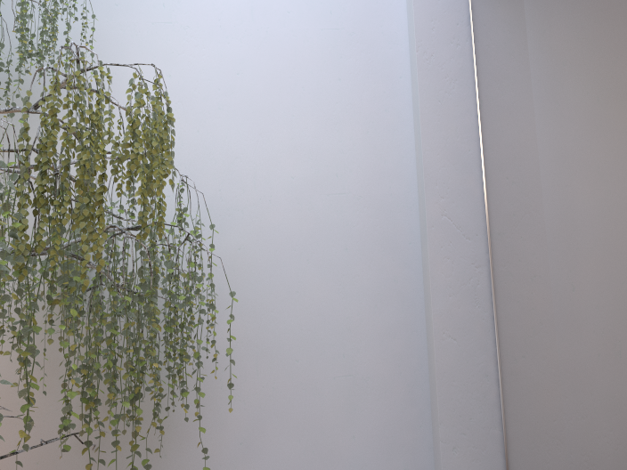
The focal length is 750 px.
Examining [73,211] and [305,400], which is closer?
[73,211]

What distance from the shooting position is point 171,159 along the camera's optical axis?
2556 mm

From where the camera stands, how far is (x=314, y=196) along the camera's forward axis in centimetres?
370

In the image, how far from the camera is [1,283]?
2522 mm

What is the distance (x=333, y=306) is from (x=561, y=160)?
4.76ft

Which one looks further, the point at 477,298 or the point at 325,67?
the point at 325,67

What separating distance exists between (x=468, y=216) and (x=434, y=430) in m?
1.00

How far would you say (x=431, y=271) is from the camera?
3.41 metres

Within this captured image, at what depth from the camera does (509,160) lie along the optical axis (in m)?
3.08

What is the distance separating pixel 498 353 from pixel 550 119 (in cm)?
121

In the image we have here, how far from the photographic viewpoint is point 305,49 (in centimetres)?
390

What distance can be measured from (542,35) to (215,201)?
1.73 m

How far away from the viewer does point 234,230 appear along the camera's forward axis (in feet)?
12.0

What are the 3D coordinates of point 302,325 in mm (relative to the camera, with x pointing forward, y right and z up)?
(3530, -38, -416)

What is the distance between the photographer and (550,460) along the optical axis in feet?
8.45

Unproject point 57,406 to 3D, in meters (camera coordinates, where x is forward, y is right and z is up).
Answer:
(3.43, -1.03, -0.72)

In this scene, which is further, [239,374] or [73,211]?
[239,374]

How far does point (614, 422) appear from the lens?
6.58 ft

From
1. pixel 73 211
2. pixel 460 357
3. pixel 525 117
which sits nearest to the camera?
pixel 73 211

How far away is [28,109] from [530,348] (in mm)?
1919

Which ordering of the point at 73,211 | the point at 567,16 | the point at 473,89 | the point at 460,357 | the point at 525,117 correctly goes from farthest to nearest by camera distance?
the point at 473,89 > the point at 460,357 > the point at 525,117 > the point at 73,211 > the point at 567,16

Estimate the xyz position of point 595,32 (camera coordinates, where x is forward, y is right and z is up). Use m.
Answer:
(2.14, 0.82, 0.61)

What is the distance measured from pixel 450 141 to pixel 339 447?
1506 millimetres
